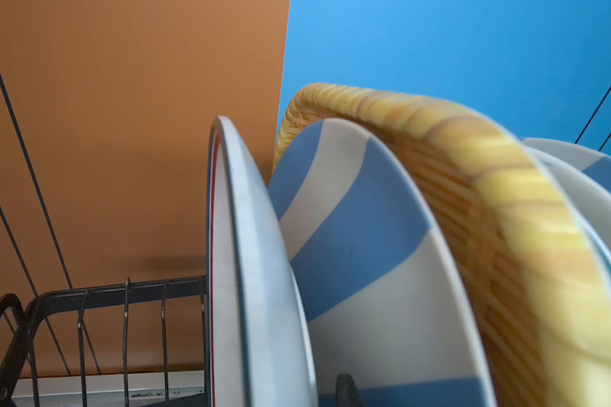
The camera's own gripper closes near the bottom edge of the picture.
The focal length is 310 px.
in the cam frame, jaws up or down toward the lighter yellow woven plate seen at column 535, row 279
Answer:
up
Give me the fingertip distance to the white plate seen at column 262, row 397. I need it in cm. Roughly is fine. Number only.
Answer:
4
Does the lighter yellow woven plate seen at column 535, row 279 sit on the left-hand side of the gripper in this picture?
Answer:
no
